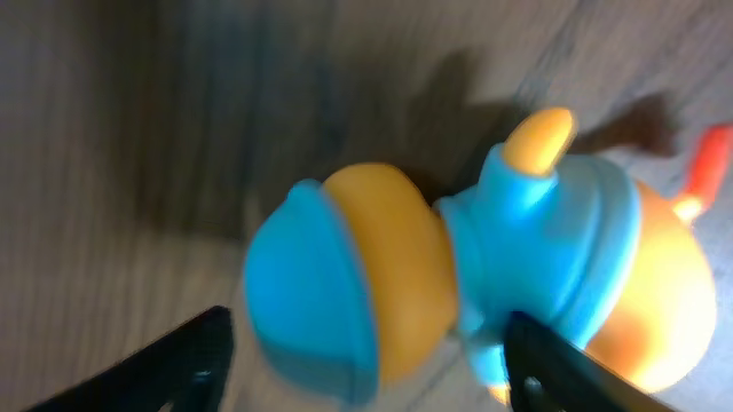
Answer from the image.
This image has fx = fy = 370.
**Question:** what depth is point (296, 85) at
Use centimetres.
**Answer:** 10

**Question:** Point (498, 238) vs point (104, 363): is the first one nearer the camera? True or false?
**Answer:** true

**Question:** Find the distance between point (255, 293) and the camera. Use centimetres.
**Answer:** 8

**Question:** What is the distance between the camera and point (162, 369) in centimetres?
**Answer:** 7

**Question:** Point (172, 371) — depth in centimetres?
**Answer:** 7

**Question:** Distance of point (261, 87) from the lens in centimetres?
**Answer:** 10

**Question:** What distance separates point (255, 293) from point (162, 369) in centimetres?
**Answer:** 2

